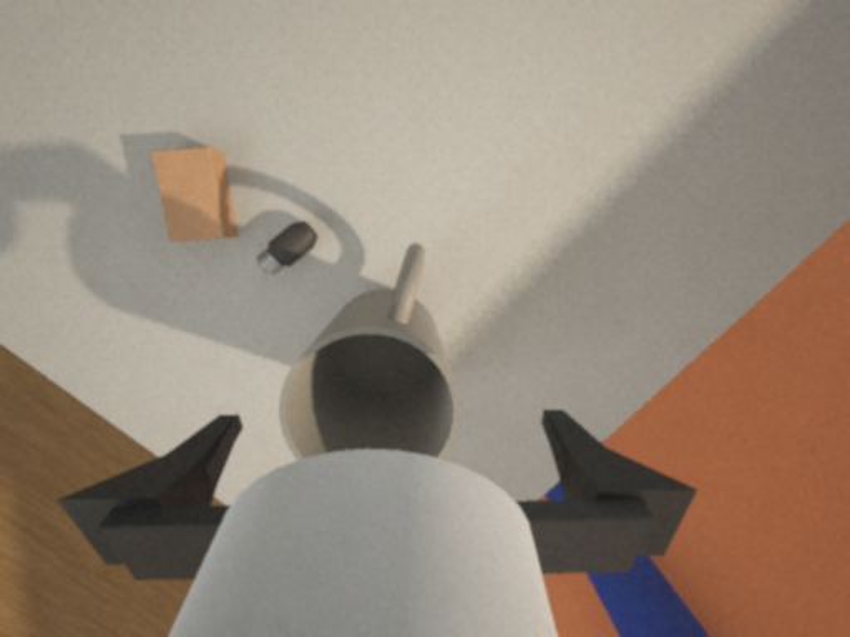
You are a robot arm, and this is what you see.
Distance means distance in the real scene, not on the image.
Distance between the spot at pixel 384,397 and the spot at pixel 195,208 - 6.7 inches
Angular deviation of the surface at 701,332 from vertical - 90°
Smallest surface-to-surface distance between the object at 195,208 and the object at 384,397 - 3.3 inches
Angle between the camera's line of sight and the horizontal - 78°
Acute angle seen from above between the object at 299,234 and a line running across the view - 37°
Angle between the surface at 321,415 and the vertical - 0°
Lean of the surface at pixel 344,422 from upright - 0°
